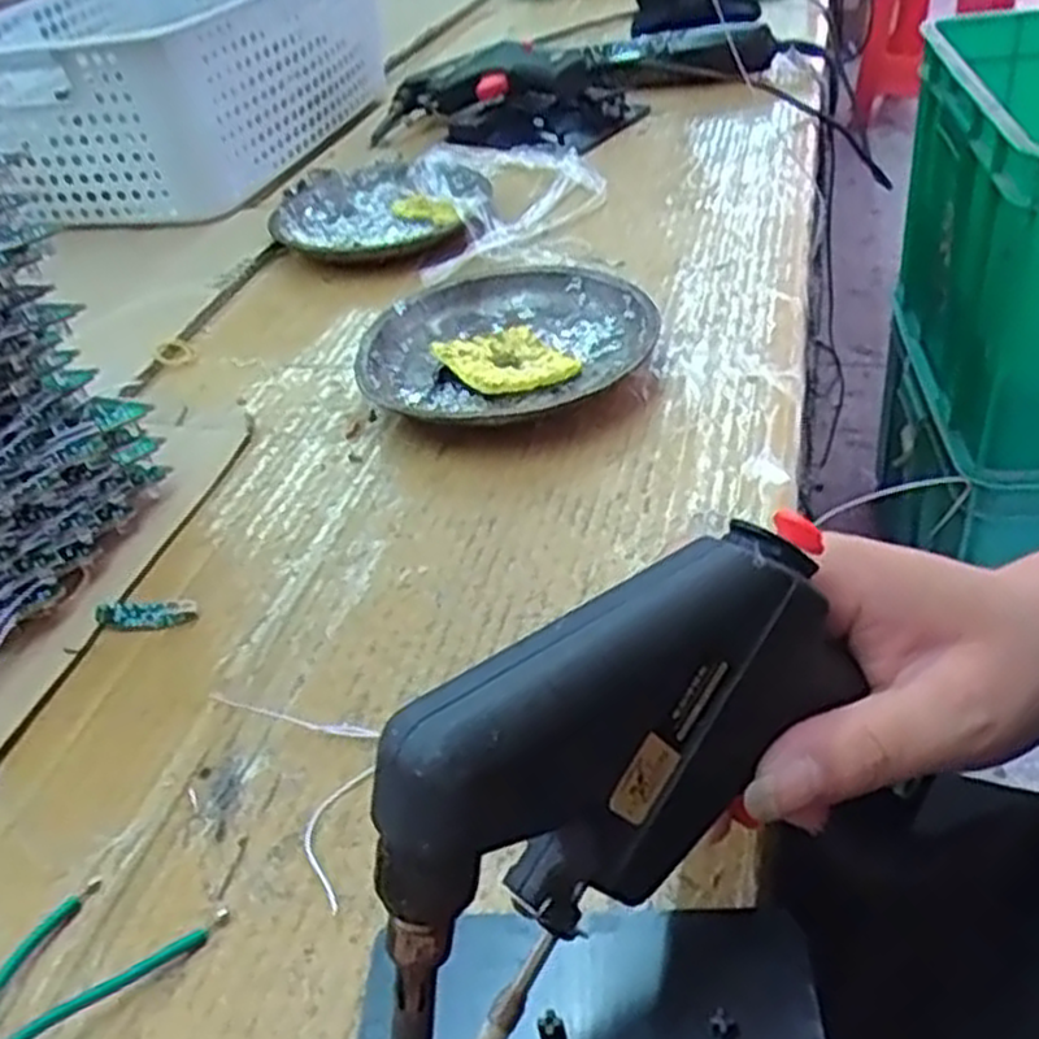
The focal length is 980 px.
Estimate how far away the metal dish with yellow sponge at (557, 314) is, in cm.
50.8
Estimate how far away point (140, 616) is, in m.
0.385
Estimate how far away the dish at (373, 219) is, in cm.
70.2
